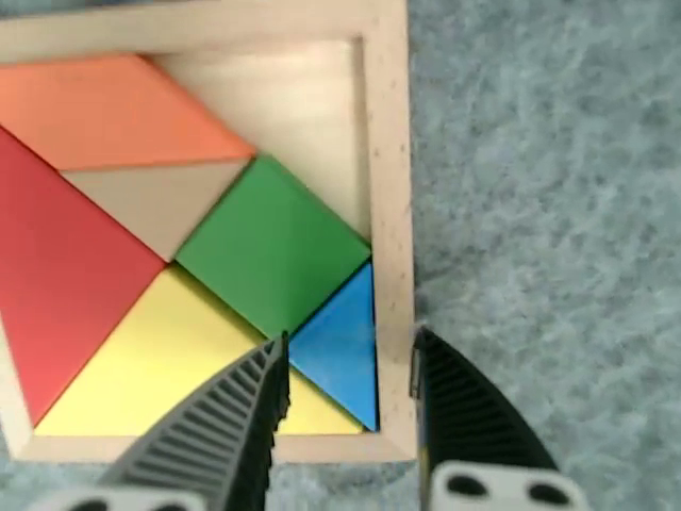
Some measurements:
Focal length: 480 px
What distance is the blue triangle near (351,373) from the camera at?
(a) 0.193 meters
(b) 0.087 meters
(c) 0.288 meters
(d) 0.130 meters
d
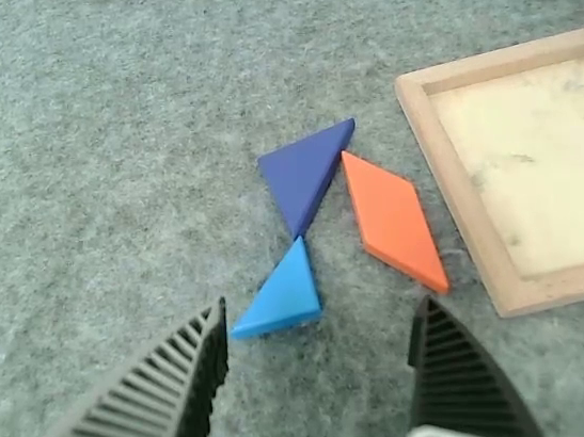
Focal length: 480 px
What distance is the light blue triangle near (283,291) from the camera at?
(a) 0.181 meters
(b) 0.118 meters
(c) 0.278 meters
a
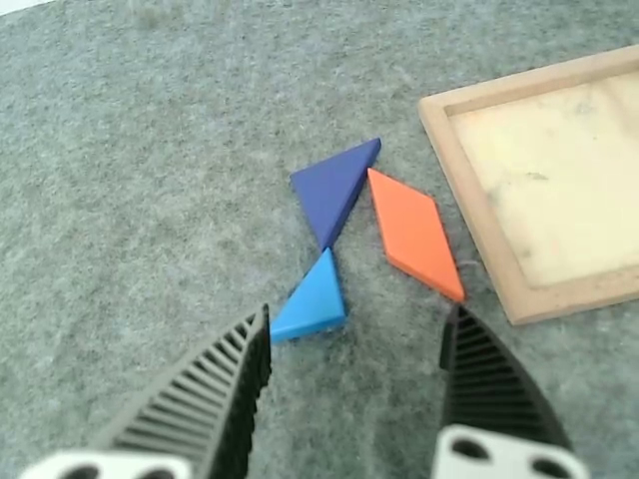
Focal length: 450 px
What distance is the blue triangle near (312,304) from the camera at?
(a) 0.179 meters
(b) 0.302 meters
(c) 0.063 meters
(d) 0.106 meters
a
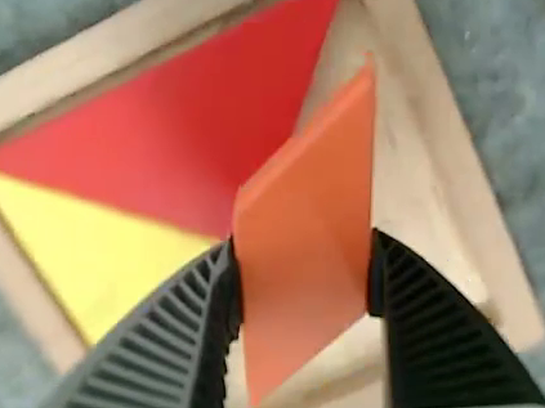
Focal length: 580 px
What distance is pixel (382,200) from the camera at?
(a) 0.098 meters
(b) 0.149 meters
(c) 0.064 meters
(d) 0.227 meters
b
